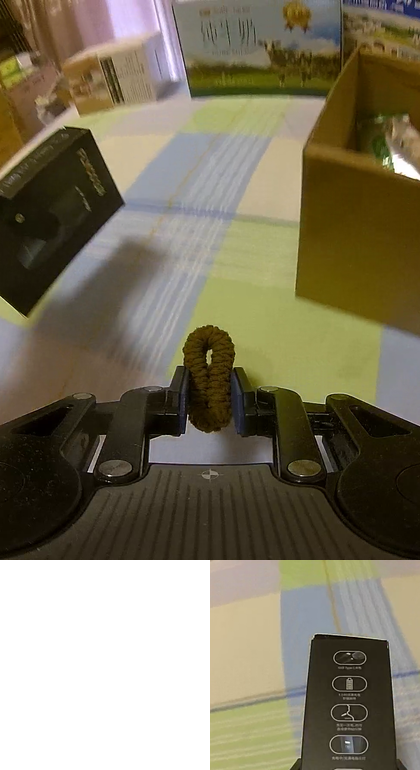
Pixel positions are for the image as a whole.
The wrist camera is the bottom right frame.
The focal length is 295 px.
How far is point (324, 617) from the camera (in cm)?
36.4
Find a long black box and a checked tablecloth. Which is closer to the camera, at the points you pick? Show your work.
Long black box: pixel (348, 720), depth ≈ 13.2 cm
Checked tablecloth: pixel (221, 649), depth ≈ 33.3 cm
Depths: 13.2 < 33.3
Closer to the camera: long black box
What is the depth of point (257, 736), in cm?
27.5
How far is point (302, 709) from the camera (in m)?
0.292
